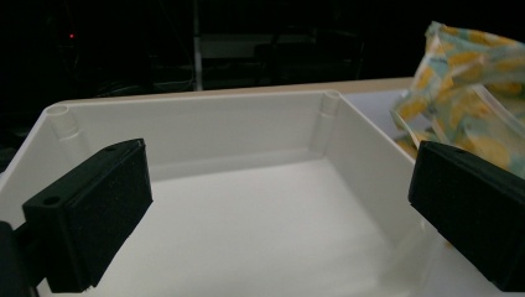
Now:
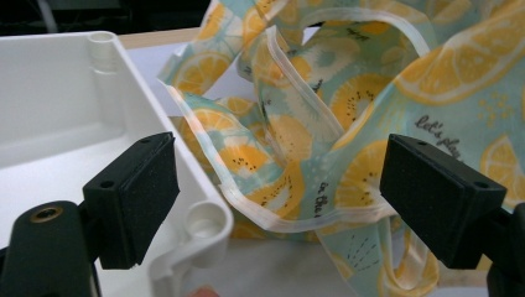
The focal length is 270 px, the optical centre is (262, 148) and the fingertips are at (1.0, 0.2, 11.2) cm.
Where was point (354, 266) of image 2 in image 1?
out of view
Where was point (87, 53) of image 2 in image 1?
[319, 103]
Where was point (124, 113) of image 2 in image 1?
[329, 143]
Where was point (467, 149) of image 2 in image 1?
out of view
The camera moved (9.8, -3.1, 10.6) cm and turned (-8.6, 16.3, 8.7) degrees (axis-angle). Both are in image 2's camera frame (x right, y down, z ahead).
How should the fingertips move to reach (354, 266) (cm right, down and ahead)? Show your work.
In image 1: out of view, so can't triangulate
Estimated depth ≈ 13.8 cm
Right of the camera = (x - centre x) × depth / focal length = (354 - 262) × 13.8 / 270 = 4.7 cm
Down from the camera = (y - centre y) × depth / focal length = (266 - 148) × 13.8 / 270 = 6.0 cm
From the fingertips = (right, down, depth) - fingertips = (4.7, 6.0, 13.8) - (1.0, 0.2, 11.2) = (3.7, 5.8, 2.6) cm
Between the fingers? no
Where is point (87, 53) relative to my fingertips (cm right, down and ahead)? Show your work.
In image 1: (319, 103)
Lens distortion: small
Corrected for the turn = (319, 103) rotated by (8.6, -16.3, -8.7) degrees = (231, 58)
Shift in x = 231 - 87 = 144 px
Pixels from centre = 231 - 262 = -31 px
Depth = (focal length × move right - pixels from centre × move ahead) / shift = (270 × 9.8 - (-31) × 10.6) / 144 = (2646 - (-328.6)) / 144 = 2974.6 / 144 = 20.7 cm
Right of the camera ≈ -13.6 cm
Down from the camera ≈ -7.4 cm
From the fingertips = (right, down, depth) - fingertips = (-13.6, -7.4, 20.7) - (1.0, 0.2, 11.2) = (-14.6, -7.6, 9.5) cm
Between the fingers? no
